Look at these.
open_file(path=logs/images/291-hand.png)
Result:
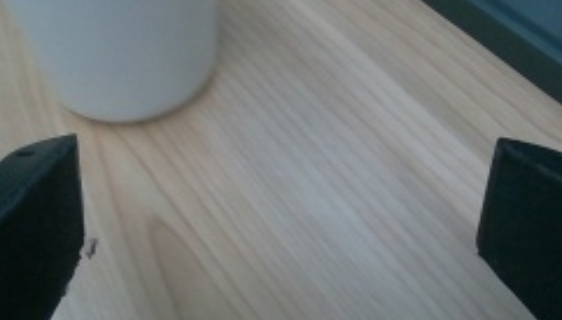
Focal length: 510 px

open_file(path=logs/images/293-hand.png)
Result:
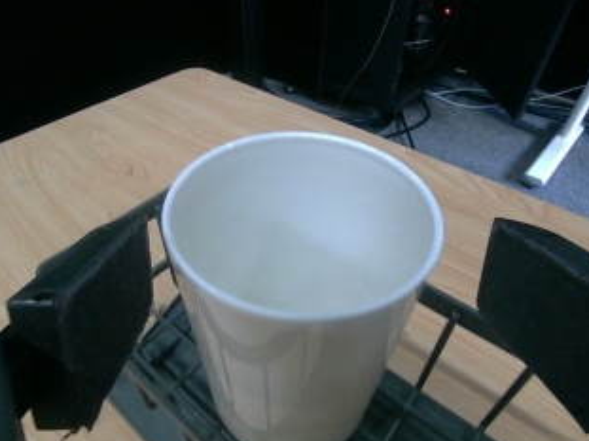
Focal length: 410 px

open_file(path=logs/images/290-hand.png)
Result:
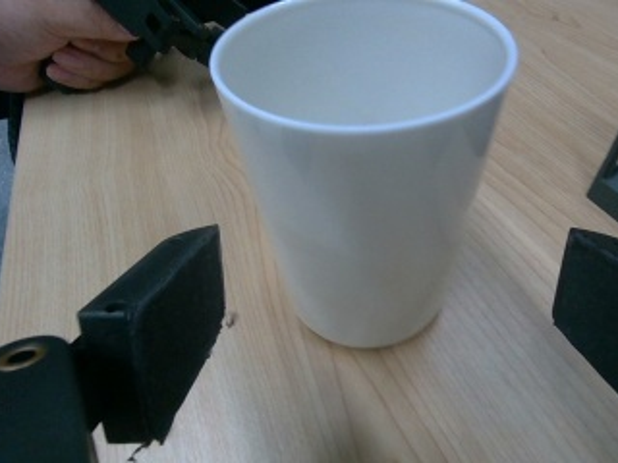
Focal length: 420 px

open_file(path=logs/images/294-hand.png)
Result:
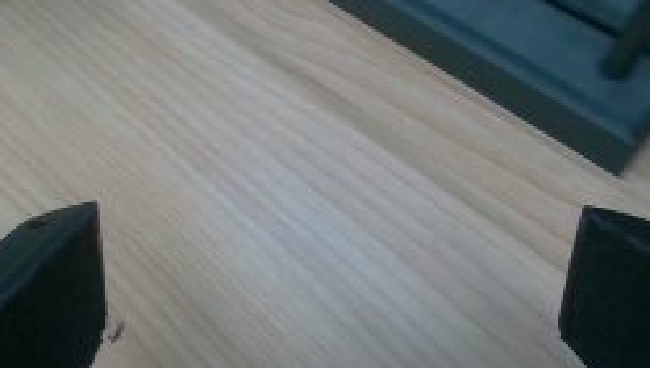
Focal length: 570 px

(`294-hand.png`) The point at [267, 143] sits 0.179 m from the camera.
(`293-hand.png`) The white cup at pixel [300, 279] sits 0.167 m from the camera.
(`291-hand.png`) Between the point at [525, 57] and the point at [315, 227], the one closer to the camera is the point at [315, 227].
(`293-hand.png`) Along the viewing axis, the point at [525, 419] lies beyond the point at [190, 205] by 0.096 m.
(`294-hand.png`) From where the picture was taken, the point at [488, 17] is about 0.193 m away.
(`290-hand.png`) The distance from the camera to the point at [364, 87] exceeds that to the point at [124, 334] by 0.079 m.
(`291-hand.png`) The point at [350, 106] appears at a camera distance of 0.184 m.
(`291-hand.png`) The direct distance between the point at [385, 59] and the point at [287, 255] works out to 0.091 m.
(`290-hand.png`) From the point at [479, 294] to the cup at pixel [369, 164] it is 0.106 m.
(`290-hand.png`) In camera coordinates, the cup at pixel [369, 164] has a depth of 0.086 m.
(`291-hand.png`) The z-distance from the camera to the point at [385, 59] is 0.198 m.
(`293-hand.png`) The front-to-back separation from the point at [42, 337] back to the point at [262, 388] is 0.052 m.
